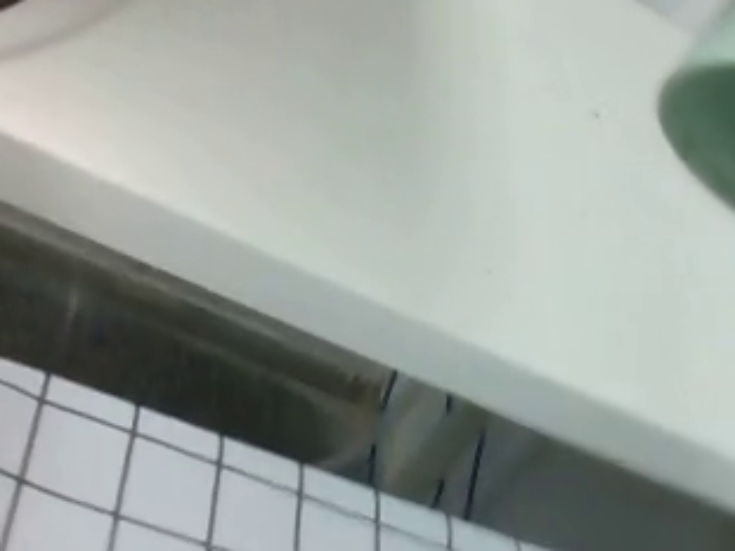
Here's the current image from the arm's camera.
Is the distance from the camera to the spot at pixel (596, 190) greater than the distance to the spot at pixel (438, 523)?
Answer: yes
From this vantage point, how far off is the spot at pixel (724, 526), in meters?
Answer: Depth: 0.864 m.
The spot at pixel (400, 240) — depth, in meters?
Answer: Maybe 0.781 m.
What's the distance from my viewpoint to the spot at pixel (511, 329), in meters?
Answer: Its depth is about 0.772 m.
How far back from the lens is the spot at pixel (540, 275), in meters?
Answer: Depth: 0.833 m.
